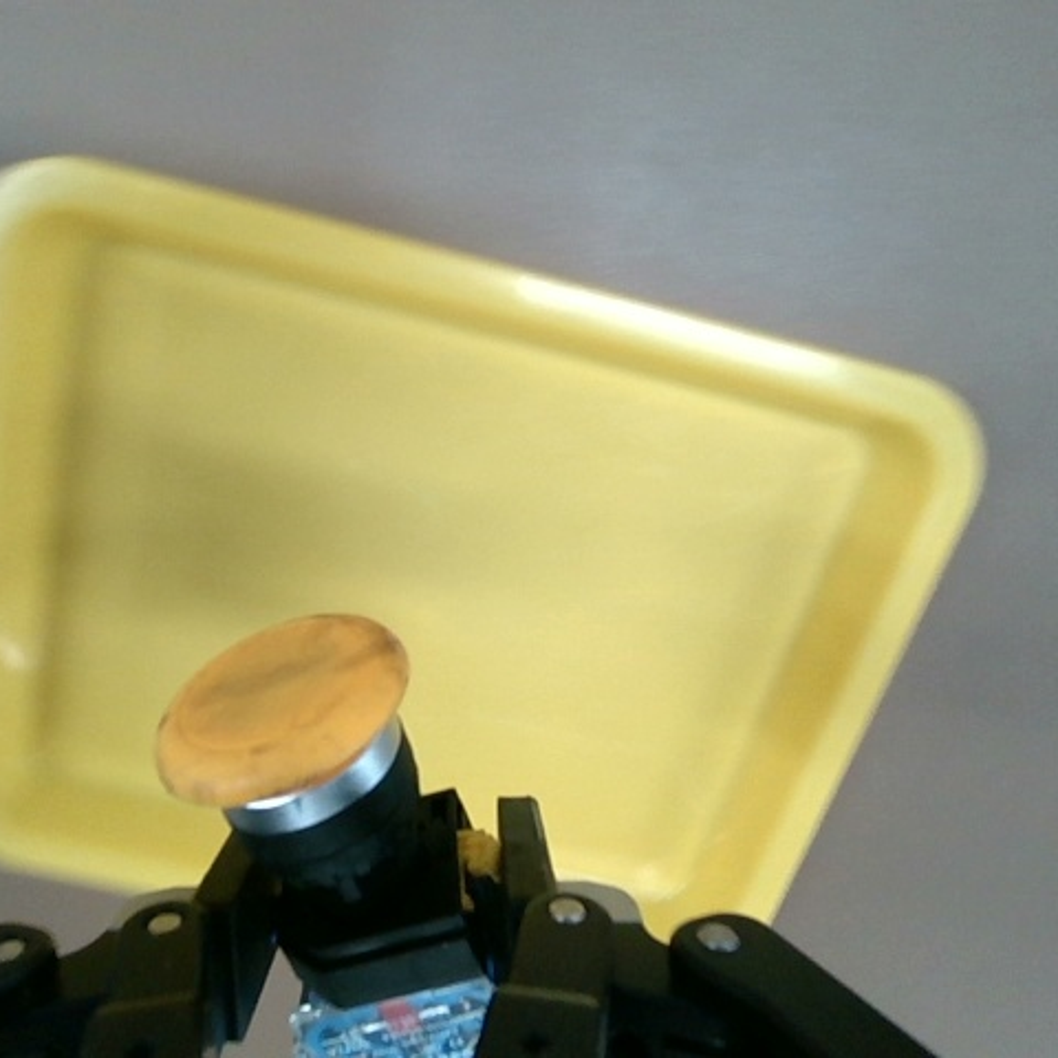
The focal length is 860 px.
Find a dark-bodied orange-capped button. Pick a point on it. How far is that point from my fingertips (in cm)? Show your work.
Where the fingertips would meet: pixel (389, 843), depth ≈ 16.4 cm
Dark-bodied orange-capped button: pixel (296, 699), depth ≈ 11.9 cm
Forward = object depth − fingertip depth = 11.9 − 16.4 = -4.5 cm
Right of the fingertips ≈ -1.0 cm
Down from the fingertips ≈ -3.6 cm
Total distance = √(forward² + right² + down²) = √((-4.5)² + (-1.0)² + (-3.6)²) = 5.8 cm
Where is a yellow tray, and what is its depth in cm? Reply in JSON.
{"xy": [649, 538], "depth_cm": 31.6}
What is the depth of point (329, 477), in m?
0.309
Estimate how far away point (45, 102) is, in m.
0.269
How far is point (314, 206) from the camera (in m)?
0.279
